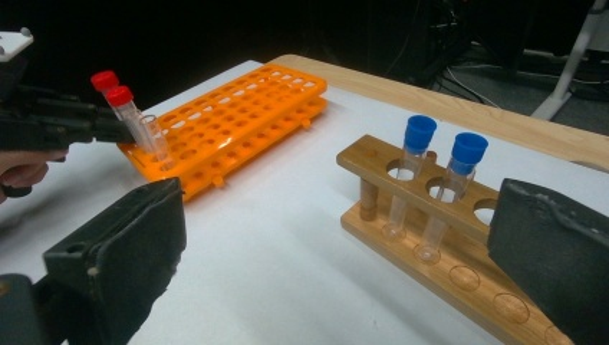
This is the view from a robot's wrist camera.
The ribbed blue plastic cap seen at [421, 125] measures 0.5 inches across.
From where the picture was taken, the ribbed blue plastic cap seen at [421, 125] is about 6.9 inches away.
The length of the ribbed blue plastic cap seen at [421, 125] is about 0.9 inches.
